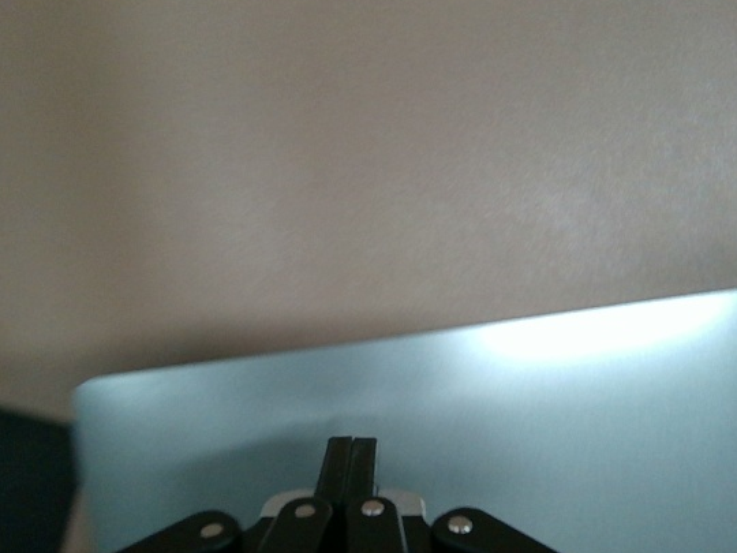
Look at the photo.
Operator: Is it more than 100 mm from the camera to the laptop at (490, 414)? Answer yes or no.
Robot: yes
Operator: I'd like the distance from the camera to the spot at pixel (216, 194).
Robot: 240 mm
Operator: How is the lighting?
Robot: It is rather dim, with a bright glare on the right side of the silvery surface.
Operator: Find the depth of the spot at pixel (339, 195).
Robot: 236 mm
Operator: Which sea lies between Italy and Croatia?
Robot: The Adriatic Sea lies between Italy and Croatia.
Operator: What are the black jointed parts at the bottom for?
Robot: Grasping and holding objects
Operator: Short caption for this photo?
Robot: Gripper near a smooth silvery panel
